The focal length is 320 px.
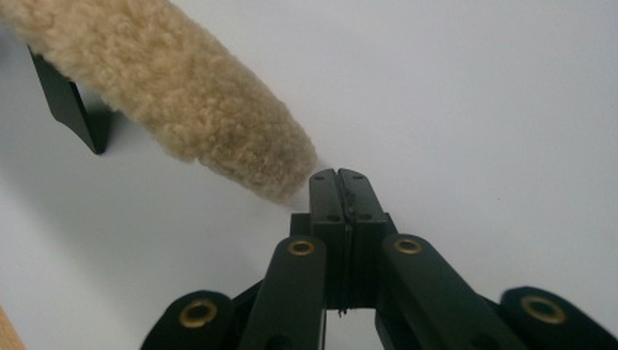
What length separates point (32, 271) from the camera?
0.164m

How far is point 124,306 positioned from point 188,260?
0.037m

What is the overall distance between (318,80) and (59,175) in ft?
0.570

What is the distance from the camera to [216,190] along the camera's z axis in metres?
0.185

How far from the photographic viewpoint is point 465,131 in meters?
0.203

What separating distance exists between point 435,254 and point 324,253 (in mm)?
24

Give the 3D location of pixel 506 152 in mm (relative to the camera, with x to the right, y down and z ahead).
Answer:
(125, -15, 197)

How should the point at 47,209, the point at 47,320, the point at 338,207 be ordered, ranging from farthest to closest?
1. the point at 47,209
2. the point at 47,320
3. the point at 338,207

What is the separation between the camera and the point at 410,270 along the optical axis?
0.064m

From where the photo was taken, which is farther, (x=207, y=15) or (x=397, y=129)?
(x=207, y=15)

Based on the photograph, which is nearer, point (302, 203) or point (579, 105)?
point (302, 203)

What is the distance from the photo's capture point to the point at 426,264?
6.6cm

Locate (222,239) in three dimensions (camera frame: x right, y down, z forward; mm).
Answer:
(-47, 35, 172)

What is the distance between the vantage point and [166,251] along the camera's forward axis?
169 mm

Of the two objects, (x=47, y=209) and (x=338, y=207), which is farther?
(x=47, y=209)

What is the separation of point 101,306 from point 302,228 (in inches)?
5.23

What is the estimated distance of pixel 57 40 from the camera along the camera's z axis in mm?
73

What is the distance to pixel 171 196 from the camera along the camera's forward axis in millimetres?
183

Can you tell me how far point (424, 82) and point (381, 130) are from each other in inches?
2.12

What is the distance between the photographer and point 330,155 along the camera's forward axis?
7.67 inches

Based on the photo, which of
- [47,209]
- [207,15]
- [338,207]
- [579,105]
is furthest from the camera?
[207,15]

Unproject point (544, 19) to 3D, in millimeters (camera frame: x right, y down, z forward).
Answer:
(190, -125, 252)

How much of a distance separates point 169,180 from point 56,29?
123mm
